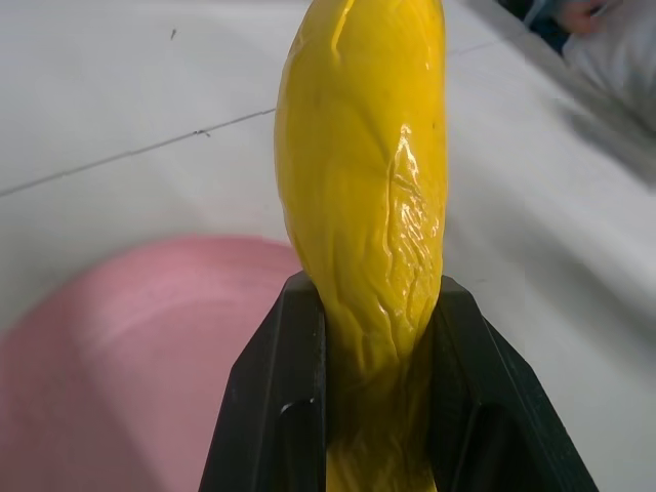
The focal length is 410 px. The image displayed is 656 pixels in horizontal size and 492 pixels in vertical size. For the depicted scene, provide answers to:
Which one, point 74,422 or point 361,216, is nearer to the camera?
point 361,216

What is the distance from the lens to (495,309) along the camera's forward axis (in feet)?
0.903

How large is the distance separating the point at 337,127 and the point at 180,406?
0.147 metres

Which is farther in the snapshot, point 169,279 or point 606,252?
point 606,252

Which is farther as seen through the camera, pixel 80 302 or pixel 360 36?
pixel 80 302

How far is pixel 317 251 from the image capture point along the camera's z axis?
69mm

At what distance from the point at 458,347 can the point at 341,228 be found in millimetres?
26

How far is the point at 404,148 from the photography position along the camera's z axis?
66mm

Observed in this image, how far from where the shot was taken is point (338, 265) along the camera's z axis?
66 millimetres

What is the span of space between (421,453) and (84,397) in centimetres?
14.1

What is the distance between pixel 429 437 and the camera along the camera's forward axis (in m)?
0.070

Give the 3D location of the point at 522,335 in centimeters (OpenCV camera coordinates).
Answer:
(13.0, 5.9, 27.1)

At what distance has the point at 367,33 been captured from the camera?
68mm

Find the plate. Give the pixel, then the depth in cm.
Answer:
(123, 349), 17.1 cm

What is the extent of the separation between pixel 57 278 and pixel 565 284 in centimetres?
34.0

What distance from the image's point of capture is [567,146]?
465 mm

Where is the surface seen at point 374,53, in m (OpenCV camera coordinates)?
(0.008, -0.032, 0.067)

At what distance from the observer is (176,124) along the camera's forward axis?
0.259 m

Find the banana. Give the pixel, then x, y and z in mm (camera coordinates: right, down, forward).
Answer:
(365, 205), at (6, -7, 65)
